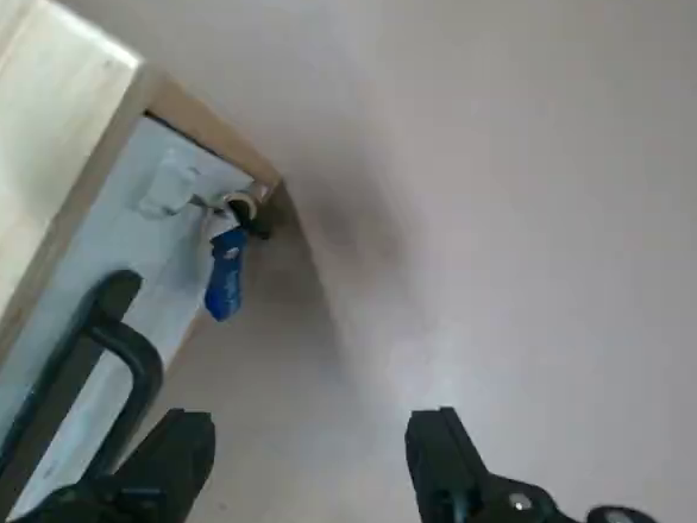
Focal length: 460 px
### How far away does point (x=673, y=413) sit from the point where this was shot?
322 millimeters

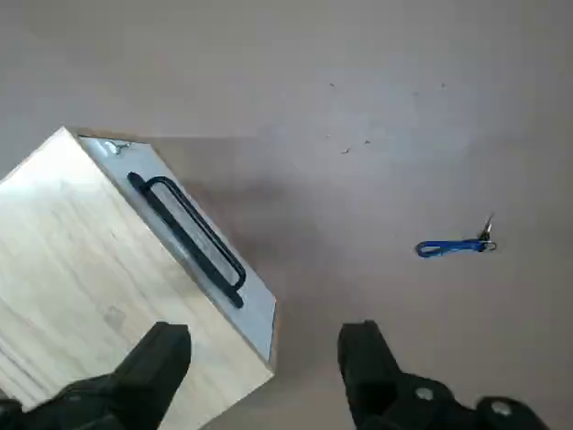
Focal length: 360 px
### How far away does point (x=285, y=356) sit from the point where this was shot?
613 millimeters

